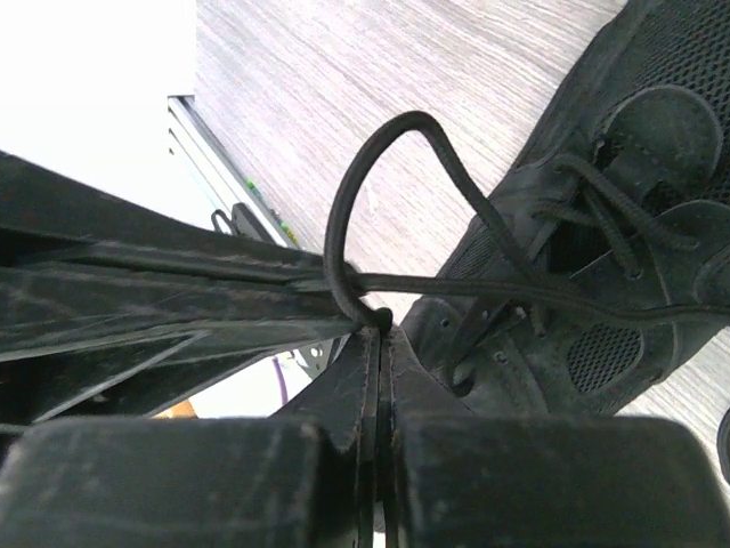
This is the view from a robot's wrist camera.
* **camera range to point (291, 433):** 3.5 cm.
* **point (622, 324) z-depth:** 12.6 cm.
* **depth offset point (272, 408) relative to point (210, 300):** 50.2 cm.
* **point (672, 321) depth from viewpoint:** 12.5 cm.
* **shallower of point (378, 228) and point (132, 265):** Point (132, 265).
* **dist point (672, 321) to point (622, 324):** 1.3 cm.
